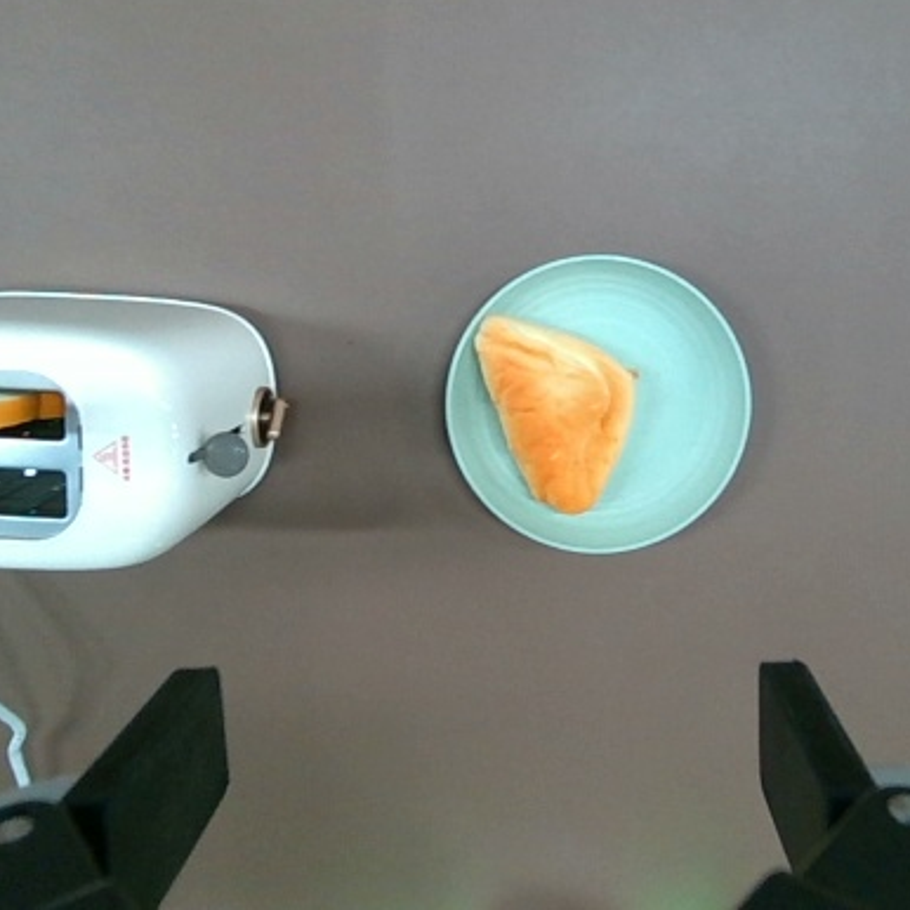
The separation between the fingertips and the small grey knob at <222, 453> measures 37 centimetres.
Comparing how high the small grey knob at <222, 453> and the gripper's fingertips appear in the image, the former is higher.
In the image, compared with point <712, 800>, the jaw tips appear higher.
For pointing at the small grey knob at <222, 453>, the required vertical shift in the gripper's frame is down.
